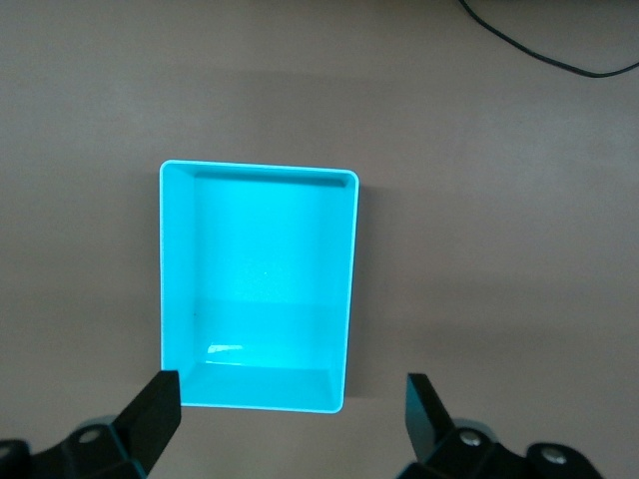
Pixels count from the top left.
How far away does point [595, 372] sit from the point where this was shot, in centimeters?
56.0 centimeters
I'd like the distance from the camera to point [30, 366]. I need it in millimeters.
555 millimeters
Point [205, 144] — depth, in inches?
20.1 inches
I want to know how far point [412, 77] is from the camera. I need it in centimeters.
50.2 centimeters
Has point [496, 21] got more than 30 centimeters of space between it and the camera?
yes
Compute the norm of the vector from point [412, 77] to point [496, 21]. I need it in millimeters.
128 millimeters
